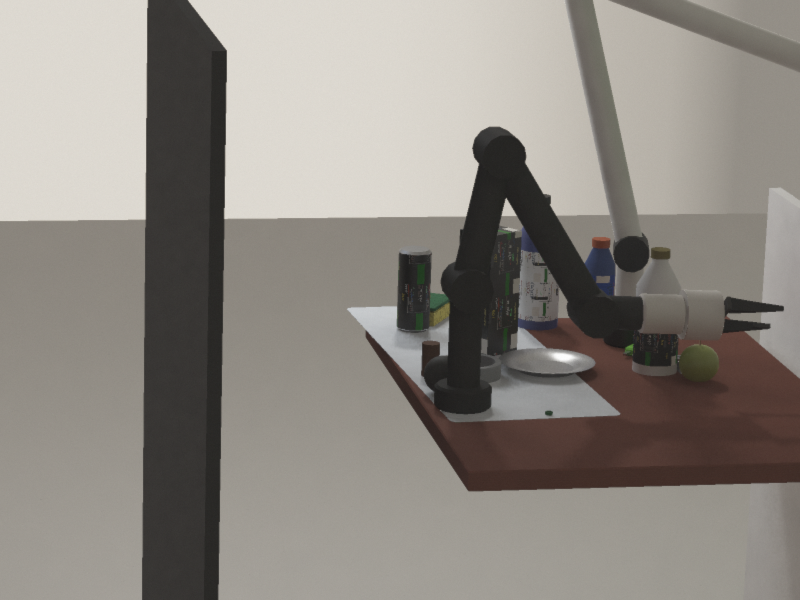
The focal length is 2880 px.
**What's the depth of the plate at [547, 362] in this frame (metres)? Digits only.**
4.47

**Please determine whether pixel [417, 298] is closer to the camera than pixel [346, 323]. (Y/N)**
Y

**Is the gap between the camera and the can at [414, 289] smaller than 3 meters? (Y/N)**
N

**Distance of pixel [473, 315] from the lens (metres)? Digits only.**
4.17

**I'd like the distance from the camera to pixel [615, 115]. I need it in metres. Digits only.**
4.52

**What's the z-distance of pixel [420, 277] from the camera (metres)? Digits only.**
4.62

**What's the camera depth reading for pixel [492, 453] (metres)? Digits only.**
4.01

